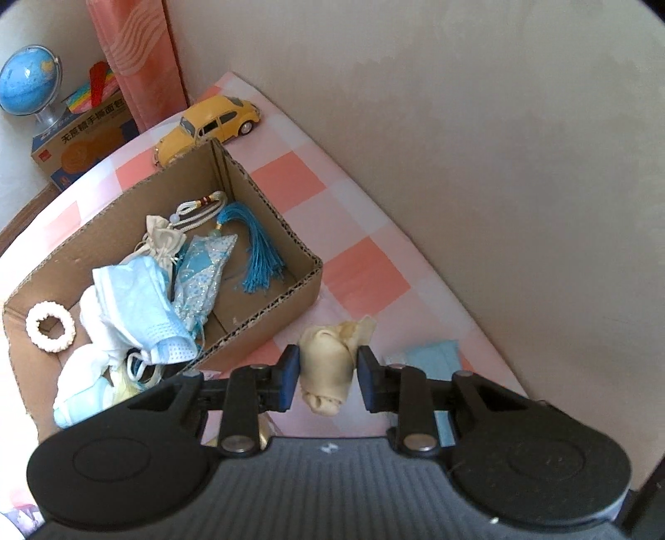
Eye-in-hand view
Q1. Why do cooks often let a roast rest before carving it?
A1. Resting helps the meat keep its juices when it is cut.

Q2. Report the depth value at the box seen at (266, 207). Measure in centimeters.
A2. The box seen at (266, 207) sits about 19.2 centimeters away.

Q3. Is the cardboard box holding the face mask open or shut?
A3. The box is open at the top.

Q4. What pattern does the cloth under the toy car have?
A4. pink and white checks

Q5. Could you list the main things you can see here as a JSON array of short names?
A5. ["cardboard box", "yellow toy car", "globe", "blue face mask", "blue tassel", "white ring-shaped band", "small drawstring pouch", "cream cloth bundle", "checkered cloth", "pink curtain", "black gripper"]

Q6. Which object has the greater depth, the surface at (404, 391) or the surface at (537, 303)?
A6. It would be the surface at (537, 303).

